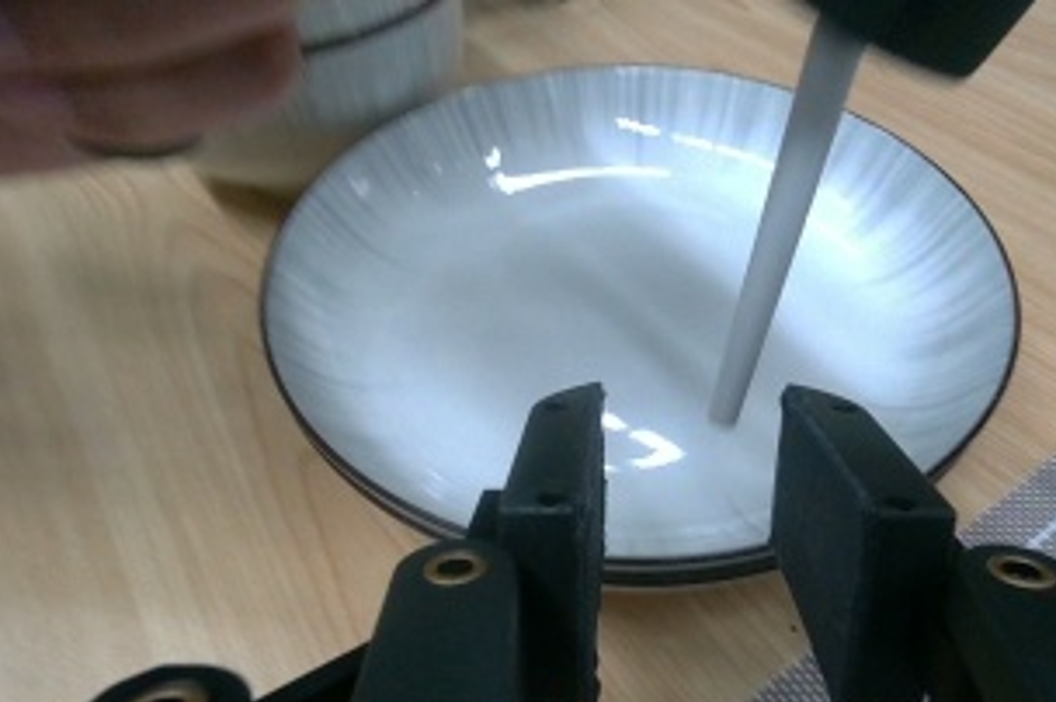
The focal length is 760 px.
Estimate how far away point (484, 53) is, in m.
0.333
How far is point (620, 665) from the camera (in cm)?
15.8
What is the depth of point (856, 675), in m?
0.078
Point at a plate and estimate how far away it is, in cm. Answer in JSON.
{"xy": [404, 276], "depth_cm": 21.2}
